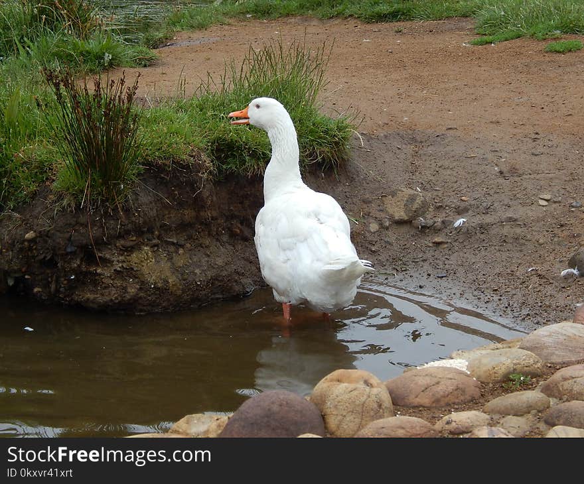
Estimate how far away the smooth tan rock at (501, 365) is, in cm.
383.8
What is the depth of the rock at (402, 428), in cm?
322.3
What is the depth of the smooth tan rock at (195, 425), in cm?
368.2
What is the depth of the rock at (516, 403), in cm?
340.4
